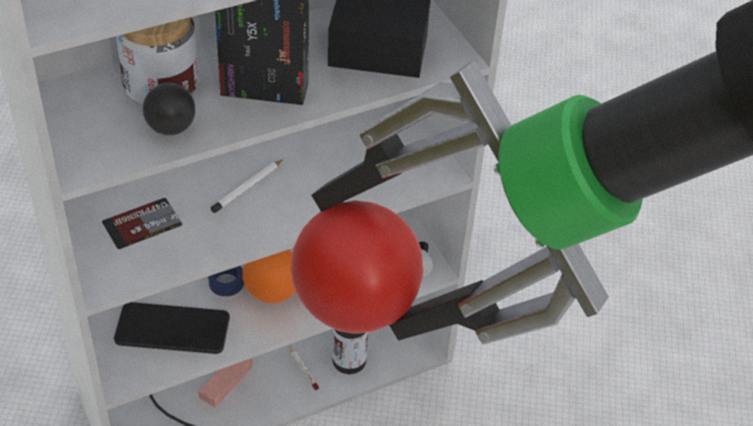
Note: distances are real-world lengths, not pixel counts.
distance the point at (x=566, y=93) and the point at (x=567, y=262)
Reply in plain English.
I get 1.8 meters.
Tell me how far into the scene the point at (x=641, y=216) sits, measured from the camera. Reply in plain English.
Around 2.1 meters.
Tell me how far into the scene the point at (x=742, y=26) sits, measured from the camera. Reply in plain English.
0.4 meters or so.
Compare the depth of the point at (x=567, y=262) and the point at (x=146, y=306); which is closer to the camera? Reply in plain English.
Closer: the point at (x=567, y=262)
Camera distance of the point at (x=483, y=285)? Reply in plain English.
Its depth is about 0.5 meters.
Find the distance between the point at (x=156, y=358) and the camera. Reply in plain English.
Roughly 1.6 meters.
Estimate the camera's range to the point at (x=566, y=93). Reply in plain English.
Looks like 2.3 meters.
